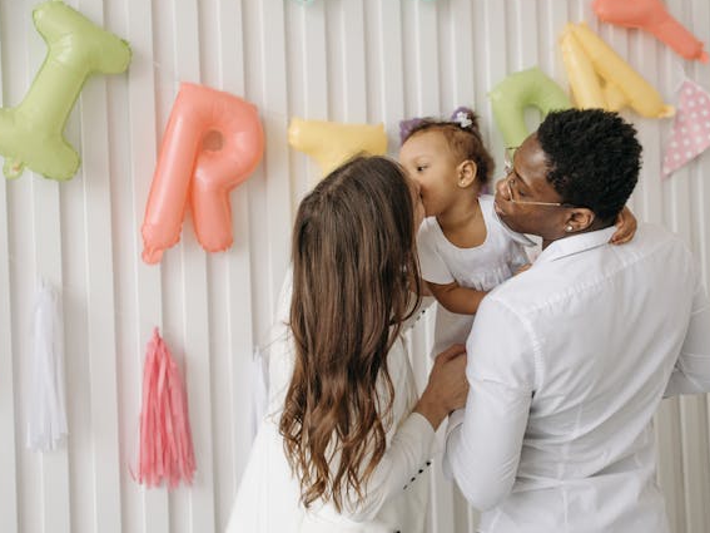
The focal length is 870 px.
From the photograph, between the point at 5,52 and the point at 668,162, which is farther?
the point at 668,162

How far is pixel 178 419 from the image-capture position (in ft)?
6.11

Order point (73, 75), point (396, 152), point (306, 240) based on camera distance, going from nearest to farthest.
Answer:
1. point (306, 240)
2. point (73, 75)
3. point (396, 152)

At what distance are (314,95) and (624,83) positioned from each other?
2.81 feet

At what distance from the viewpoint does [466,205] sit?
1.74 m

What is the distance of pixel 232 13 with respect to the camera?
1.95 metres

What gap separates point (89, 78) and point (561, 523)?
50.0 inches

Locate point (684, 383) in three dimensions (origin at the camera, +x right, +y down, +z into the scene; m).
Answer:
(0.62, 0.22, 1.65)

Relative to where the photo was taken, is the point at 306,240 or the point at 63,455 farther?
the point at 63,455

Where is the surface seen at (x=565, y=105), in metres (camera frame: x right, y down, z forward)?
(0.54, -0.41, 2.25)

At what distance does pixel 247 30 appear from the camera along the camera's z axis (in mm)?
1978

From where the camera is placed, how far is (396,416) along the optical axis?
4.89 feet

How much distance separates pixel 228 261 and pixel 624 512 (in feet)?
3.21

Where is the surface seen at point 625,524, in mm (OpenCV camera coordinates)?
(456, 435, 1473)

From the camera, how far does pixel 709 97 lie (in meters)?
2.45

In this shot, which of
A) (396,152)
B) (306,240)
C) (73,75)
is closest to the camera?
(306,240)

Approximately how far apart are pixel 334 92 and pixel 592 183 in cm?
91

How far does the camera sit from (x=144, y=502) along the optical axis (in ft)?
6.09

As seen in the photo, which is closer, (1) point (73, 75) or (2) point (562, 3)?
(1) point (73, 75)

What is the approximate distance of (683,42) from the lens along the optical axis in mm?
2431

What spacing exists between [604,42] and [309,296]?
4.61 feet

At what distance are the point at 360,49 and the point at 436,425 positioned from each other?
3.23ft

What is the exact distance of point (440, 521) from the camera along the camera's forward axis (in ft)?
7.10
